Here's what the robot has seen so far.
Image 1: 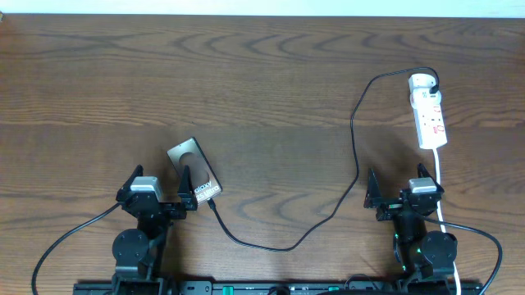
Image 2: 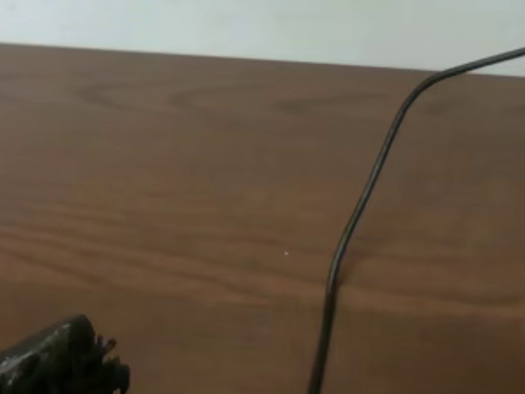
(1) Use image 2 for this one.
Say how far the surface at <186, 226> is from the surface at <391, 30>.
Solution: 31.4cm
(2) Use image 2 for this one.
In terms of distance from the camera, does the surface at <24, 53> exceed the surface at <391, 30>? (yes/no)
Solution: yes
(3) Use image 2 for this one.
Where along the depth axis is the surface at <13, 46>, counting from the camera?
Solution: 70.7cm
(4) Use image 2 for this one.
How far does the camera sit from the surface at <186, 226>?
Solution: 39.8cm
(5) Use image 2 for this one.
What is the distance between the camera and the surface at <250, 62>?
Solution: 61.8cm
